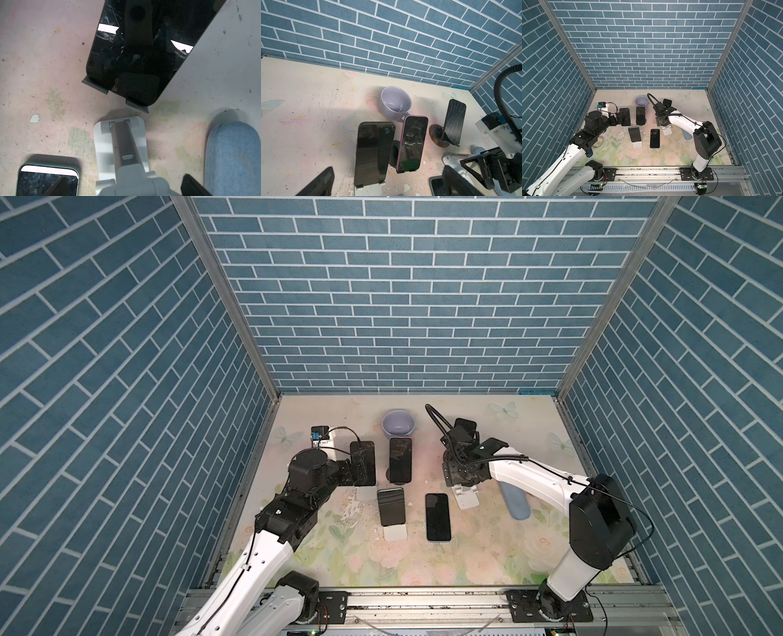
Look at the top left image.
[request] What distance along the pointing axis separates the jaws from the folding stand at pixel <103, 150>?
[a] 4.8 inches
[b] 2.6 inches
[reply] [b]
[request] For alignment with the folding stand at pixel <103, 150>, what lateral step should the arm take?
[a] 0.9 inches to the right
[b] 0.9 inches to the left
[reply] [b]
